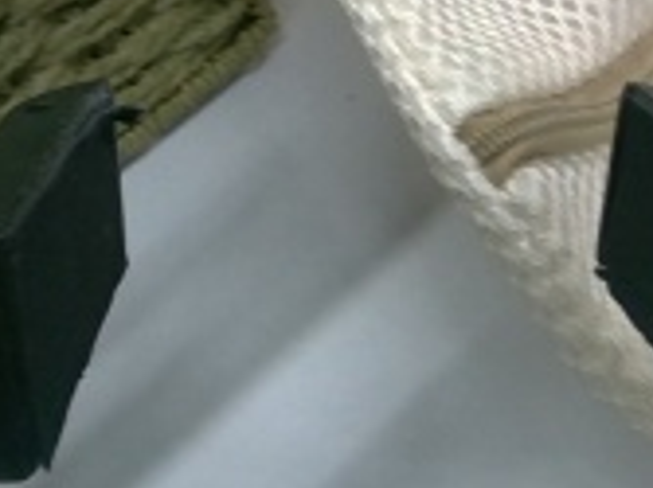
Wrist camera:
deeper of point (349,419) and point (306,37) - point (306,37)
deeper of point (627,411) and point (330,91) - point (330,91)
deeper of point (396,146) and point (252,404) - point (396,146)
